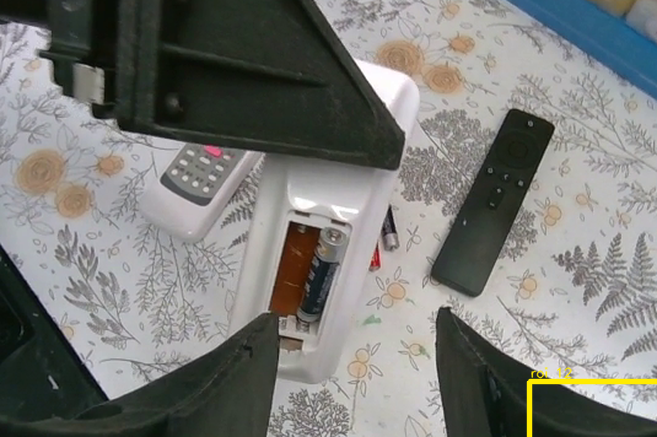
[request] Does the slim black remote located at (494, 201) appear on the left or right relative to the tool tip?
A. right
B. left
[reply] A
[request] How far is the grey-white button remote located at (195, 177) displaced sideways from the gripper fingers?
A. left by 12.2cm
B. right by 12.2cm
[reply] A
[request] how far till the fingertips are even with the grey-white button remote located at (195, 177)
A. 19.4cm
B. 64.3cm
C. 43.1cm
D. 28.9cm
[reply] A
